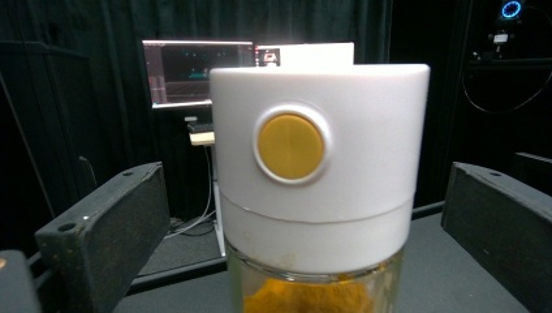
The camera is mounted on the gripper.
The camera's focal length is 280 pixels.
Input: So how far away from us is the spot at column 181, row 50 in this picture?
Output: Roughly 1.466 meters.
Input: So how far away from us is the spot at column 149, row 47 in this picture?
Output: Roughly 1.405 meters.
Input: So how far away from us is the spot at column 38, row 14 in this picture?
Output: Roughly 1.388 meters.
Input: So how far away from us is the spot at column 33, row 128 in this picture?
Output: Roughly 0.950 meters.
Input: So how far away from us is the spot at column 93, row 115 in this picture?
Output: Roughly 1.423 meters.
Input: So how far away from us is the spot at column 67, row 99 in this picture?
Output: Roughly 1.094 meters.
